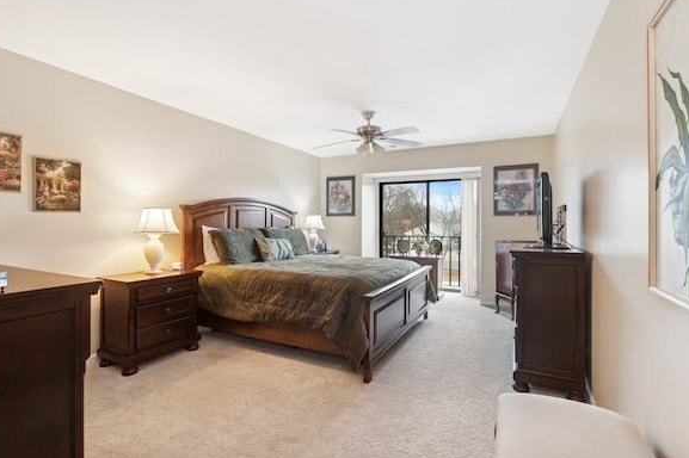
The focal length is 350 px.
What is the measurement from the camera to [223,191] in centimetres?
465

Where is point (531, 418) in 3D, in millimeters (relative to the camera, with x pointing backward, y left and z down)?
(-1381, -718, 725)

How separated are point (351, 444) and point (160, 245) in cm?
256

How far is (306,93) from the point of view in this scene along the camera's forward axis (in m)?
3.52

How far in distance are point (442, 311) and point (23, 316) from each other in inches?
187

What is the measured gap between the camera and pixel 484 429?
2205mm

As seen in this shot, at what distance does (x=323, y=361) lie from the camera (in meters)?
3.25

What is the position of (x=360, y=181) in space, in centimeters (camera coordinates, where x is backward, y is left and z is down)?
(-654, -29, -89)

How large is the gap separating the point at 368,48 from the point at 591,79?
5.39 ft

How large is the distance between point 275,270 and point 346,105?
6.47 ft

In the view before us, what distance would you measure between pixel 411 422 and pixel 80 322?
1.94 meters

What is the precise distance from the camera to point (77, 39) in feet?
8.02

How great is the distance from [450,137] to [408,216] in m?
2.12

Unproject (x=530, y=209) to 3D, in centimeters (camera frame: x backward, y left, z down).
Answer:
(-535, -280, -30)

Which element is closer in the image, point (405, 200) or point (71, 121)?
point (71, 121)

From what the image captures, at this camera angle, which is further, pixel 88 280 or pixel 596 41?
pixel 596 41

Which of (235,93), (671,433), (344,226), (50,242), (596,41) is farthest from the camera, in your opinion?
(344,226)

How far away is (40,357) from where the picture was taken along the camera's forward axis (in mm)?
1268

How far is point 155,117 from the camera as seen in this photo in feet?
12.2

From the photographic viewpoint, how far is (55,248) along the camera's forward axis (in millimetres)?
2896

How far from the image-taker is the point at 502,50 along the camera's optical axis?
2656mm

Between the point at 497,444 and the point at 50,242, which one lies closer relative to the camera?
the point at 497,444

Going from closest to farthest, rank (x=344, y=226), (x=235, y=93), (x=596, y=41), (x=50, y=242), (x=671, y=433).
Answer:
(x=671, y=433) < (x=596, y=41) < (x=50, y=242) < (x=235, y=93) < (x=344, y=226)
